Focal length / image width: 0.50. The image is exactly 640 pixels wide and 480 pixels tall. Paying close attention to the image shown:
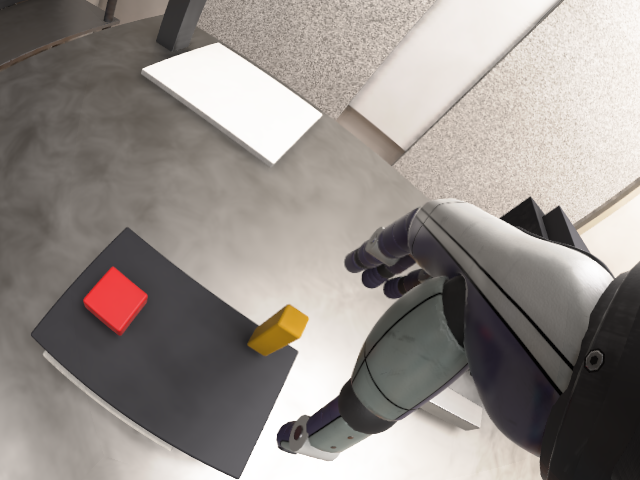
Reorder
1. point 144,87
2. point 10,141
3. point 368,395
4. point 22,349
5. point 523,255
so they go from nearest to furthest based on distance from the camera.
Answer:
1. point 523,255
2. point 368,395
3. point 22,349
4. point 10,141
5. point 144,87

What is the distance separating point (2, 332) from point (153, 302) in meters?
0.170

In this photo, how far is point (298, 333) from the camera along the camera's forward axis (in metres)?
0.195

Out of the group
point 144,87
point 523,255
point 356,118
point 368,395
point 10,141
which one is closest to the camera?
point 523,255

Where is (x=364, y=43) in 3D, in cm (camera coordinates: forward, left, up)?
(98.6, -15.9, 70.2)

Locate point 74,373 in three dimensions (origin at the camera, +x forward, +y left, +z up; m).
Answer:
(0.156, 0.164, -0.089)

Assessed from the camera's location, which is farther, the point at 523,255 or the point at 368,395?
the point at 368,395

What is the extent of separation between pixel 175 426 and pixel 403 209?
0.538 metres

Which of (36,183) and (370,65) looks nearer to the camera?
(36,183)

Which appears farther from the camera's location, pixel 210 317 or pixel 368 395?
pixel 210 317

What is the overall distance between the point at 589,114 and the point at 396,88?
75.8 centimetres

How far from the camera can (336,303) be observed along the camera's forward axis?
15.93 inches

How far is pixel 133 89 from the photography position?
39.8 centimetres

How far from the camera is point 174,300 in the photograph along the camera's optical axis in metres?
0.225

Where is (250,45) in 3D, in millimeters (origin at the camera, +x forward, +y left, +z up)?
(1116, 283, 792)

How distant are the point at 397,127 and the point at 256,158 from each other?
0.889 m

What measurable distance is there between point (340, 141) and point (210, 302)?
0.464m

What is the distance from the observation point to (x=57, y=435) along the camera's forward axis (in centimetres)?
16.8

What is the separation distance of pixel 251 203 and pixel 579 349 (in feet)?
1.321

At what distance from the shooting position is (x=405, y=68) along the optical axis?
3.347ft

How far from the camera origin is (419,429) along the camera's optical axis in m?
0.365

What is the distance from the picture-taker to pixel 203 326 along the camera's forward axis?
227mm

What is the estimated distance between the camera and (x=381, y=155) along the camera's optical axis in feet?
4.471
